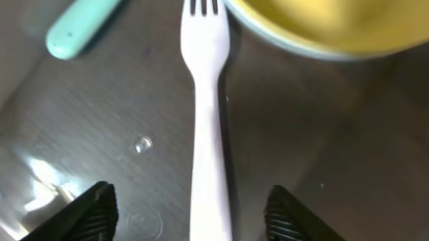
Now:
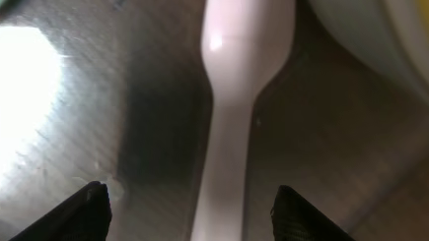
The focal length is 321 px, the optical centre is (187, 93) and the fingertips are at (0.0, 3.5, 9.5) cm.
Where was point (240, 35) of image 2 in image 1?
[200, 42]
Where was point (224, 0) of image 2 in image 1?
[189, 27]
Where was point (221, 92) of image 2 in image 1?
[196, 74]
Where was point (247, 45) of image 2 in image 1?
[205, 46]
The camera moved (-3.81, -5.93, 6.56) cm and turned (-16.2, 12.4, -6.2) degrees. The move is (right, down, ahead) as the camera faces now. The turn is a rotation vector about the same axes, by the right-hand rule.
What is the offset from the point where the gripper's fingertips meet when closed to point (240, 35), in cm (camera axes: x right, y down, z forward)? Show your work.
In image 1: (200, 42)
Lens distortion: small
Corrected for the turn = (200, 42) rotated by (16.2, -12.4, 6.2) degrees = (139, -62)
Disparity in x = 139 - 240 = -101 px
Pixels from centre = 139 - 187 = -48 px
Depth = (focal length * move right - pixels from centre * move ahead) / disparity = (321 * (-3.81) - (-48) * 6.56) / (-101) = (-1223.01 - (-314.88)) / (-101) = -908.13 / (-101) = 9.0 cm
Right of the camera = (x - centre x) * depth / focal length = (240 - 187) * 9.0 / 321 = 1.5 cm
Down from the camera = (y - centre y) * depth / focal length = (35 - 93) * 9.0 / 321 = -1.6 cm
Offset = (right, down, depth) - fingertips = (1.5, -1.6, 9.0) - (0.0, 3.5, 9.5) = (1.5, -5.1, -0.5) cm
Between the fingers? no
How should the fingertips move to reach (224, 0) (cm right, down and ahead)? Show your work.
In image 1: (189, 27)
Lens distortion: small
Corrected for the turn = (189, 27) rotated by (16.2, -12.4, 6.2) degrees = (128, -83)
Disparity in x = 128 - 224 = -96 px
Pixels from centre = 128 - 187 = -59 px
Depth = (focal length * move right - pixels from centre * move ahead) / disparity = (321 * (-3.81) - (-59) * 6.56) / (-96) = (-1223.01 - (-387.04)) / (-96) = -835.97 / (-96) = 8.7 cm
Right of the camera = (x - centre x) * depth / focal length = (224 - 187) * 8.7 / 321 = 1.0 cm
Down from the camera = (y - centre y) * depth / focal length = (0 - 93) * 8.7 / 321 = -2.5 cm
Offset = (right, down, depth) - fingertips = (1.0, -2.5, 8.7) - (0.0, 3.5, 9.5) = (1.0, -6.0, -0.8) cm
Between the fingers? no
